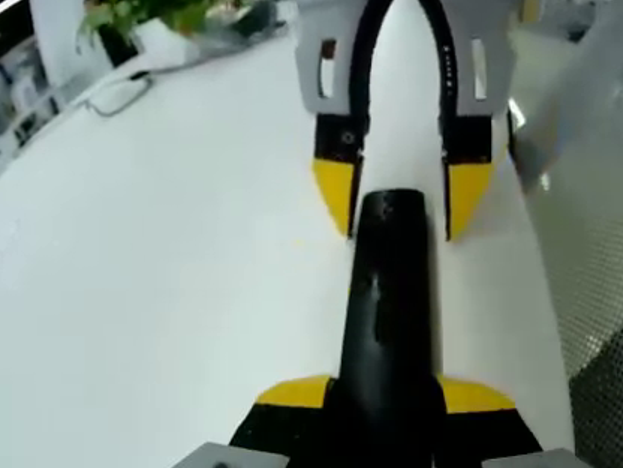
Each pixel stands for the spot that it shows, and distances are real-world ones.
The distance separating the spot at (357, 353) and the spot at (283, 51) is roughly 520 millimetres.
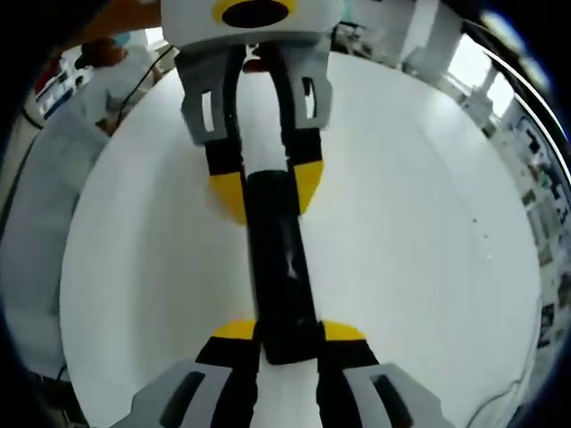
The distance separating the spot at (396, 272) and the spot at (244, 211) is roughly 143 millimetres.
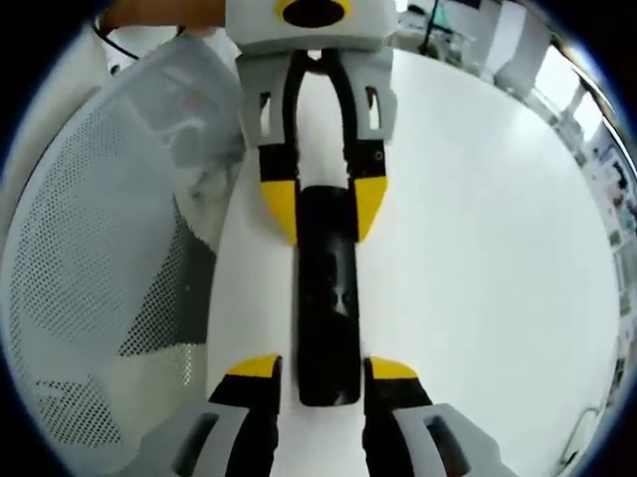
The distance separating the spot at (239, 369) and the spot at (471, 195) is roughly 245 millimetres.
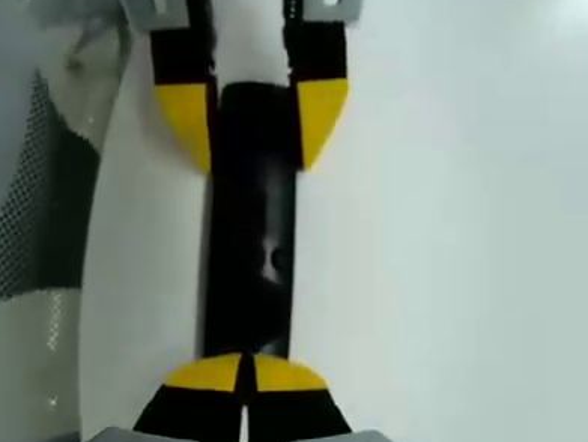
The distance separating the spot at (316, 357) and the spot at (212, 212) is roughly 86 millimetres.
